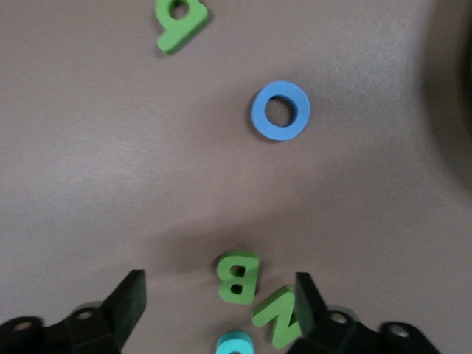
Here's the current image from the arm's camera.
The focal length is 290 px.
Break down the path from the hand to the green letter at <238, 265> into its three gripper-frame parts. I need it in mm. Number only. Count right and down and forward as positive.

(10, -9, 11)

